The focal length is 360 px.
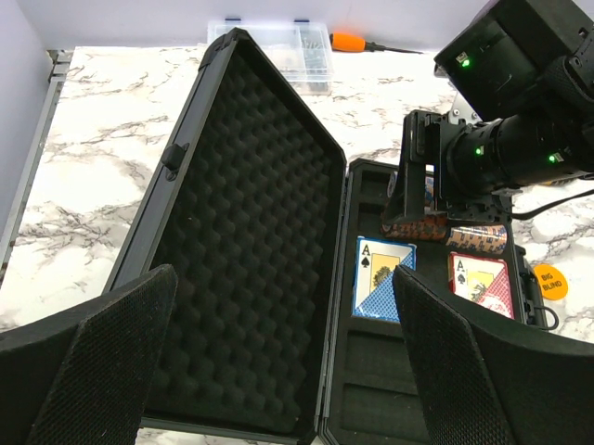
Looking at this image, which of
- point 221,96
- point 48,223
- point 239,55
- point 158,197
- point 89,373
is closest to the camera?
point 89,373

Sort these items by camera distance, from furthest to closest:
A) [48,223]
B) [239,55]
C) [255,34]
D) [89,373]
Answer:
[255,34] → [48,223] → [239,55] → [89,373]

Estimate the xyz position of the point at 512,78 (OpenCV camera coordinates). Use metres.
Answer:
(0.133, -0.093, 0.224)

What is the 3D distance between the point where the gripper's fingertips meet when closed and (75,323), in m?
0.08

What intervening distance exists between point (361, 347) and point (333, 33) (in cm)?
54.2

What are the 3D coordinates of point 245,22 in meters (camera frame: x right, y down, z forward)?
(-0.093, -0.348, 0.614)

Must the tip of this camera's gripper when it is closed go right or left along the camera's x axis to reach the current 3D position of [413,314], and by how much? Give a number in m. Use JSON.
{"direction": "right", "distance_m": 0.046}

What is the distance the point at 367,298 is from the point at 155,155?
0.35m

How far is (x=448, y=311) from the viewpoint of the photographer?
97 millimetres

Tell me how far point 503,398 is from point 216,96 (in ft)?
1.02

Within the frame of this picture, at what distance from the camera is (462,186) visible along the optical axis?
31.6cm

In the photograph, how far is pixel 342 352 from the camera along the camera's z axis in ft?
1.18

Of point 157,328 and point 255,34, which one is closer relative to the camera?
point 157,328

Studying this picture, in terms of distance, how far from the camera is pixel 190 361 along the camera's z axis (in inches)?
10.75

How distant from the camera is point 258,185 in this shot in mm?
354

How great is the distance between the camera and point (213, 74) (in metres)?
0.30

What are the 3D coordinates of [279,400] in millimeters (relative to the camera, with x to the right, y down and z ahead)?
(-18, 157, 327)

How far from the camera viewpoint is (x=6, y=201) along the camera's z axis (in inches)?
18.60

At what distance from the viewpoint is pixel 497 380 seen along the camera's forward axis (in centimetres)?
7.4

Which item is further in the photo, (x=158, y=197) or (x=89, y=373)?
(x=158, y=197)

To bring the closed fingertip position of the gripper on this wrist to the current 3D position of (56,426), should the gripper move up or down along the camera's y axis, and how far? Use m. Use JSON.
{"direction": "down", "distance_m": 0.024}

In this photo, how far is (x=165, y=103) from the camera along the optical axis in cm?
56.3

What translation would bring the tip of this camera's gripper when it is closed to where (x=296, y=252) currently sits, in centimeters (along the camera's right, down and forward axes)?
(0.3, 0.8, 23.0)

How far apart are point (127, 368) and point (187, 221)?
17.7 centimetres

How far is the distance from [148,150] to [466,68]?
16.98 inches

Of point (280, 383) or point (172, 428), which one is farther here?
point (280, 383)

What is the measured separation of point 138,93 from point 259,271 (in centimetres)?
40.6
